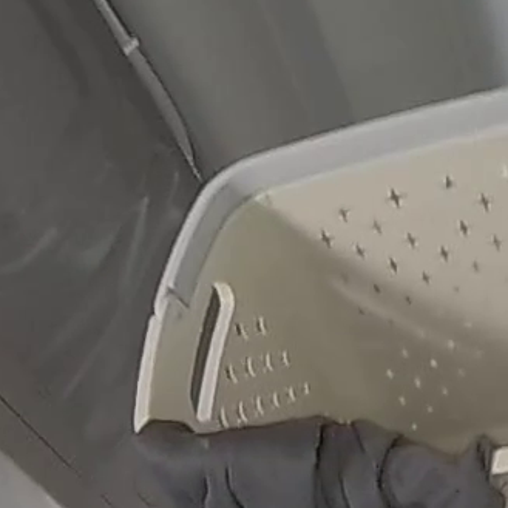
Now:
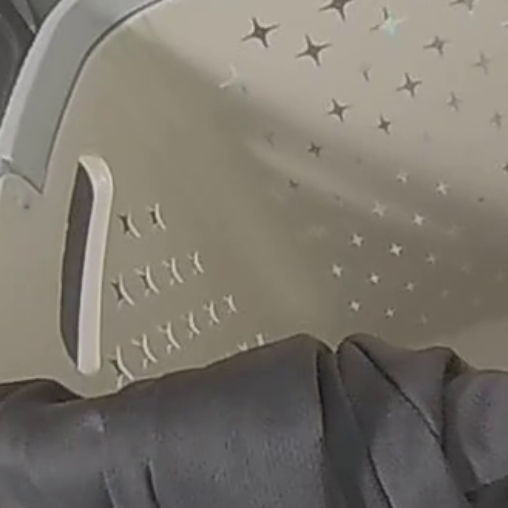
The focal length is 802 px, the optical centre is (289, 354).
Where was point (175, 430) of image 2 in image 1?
[243, 450]
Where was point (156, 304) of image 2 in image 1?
[253, 383]
